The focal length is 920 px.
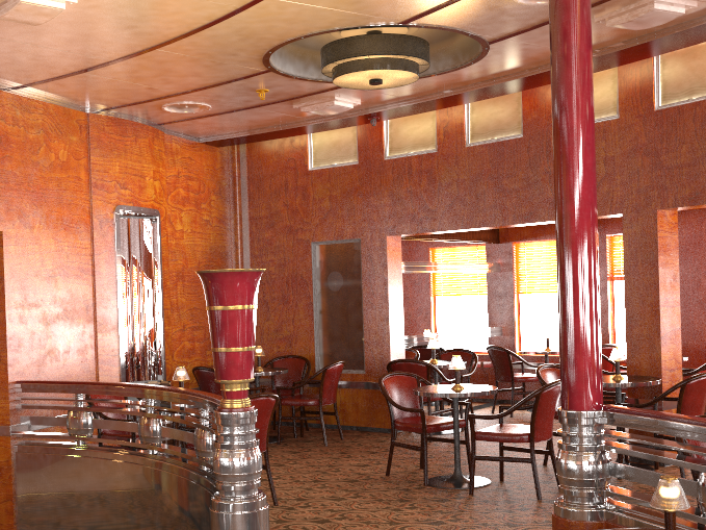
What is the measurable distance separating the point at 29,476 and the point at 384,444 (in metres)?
3.40

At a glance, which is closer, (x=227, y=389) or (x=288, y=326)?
(x=227, y=389)

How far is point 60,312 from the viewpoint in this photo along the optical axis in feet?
25.2

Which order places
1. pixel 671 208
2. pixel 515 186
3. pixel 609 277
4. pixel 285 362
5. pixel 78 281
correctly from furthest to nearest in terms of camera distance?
pixel 609 277 > pixel 285 362 > pixel 515 186 > pixel 78 281 > pixel 671 208

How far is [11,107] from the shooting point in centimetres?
728

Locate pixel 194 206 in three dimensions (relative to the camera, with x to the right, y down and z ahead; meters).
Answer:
(-1.69, -0.62, 9.81)

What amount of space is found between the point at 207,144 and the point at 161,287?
76.1 inches

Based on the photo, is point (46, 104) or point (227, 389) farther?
point (46, 104)

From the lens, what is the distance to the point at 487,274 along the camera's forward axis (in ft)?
38.1

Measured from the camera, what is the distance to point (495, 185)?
8767 mm

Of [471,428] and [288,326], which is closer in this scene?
[471,428]

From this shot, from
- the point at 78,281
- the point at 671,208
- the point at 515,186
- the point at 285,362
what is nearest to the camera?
the point at 671,208

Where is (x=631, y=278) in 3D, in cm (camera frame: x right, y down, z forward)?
(229, 11, 770)

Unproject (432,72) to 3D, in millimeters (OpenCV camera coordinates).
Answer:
(628, -1536, 7494)

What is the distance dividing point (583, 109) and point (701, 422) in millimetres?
1612

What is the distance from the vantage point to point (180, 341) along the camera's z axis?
942 centimetres

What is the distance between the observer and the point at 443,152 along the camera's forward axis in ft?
30.1

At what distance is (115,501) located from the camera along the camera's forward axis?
6.58 m

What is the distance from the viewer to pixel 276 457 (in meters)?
8.32

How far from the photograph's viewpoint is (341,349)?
10004 millimetres

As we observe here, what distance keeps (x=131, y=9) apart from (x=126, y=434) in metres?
3.18

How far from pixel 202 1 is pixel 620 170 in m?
3.96

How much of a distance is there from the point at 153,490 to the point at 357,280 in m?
4.15
